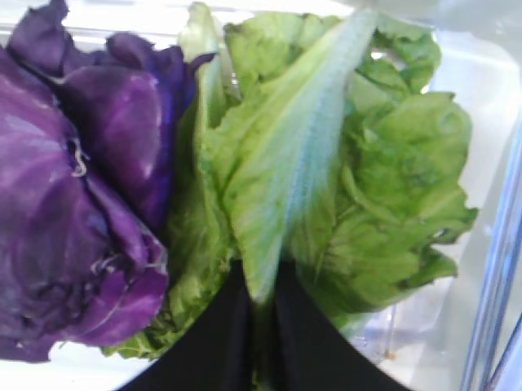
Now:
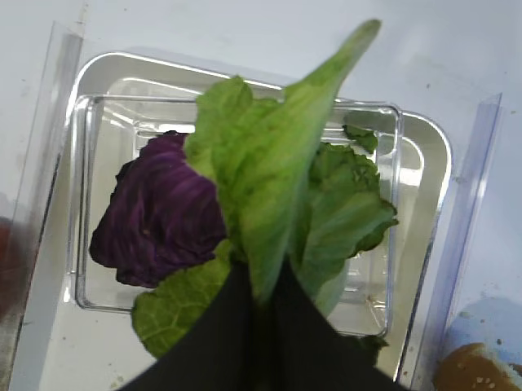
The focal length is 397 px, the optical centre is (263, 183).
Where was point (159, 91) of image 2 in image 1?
out of view
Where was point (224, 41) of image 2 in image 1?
out of view
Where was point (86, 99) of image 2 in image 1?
out of view
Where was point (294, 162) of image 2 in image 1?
moved
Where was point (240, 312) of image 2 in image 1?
on the gripper
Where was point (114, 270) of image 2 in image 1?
out of view
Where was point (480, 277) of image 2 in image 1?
out of view
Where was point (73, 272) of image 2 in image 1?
out of view
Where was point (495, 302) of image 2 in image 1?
out of view
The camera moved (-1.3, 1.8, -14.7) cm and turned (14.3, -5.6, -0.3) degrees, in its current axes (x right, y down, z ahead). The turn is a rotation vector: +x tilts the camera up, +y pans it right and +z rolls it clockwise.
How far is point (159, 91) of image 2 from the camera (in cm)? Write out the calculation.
In image 1: out of view, so can't triangulate
Depth by eye: about 29.5 cm
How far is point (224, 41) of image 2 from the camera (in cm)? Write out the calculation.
In image 1: out of view, so can't triangulate
Depth by eye: about 28.9 cm
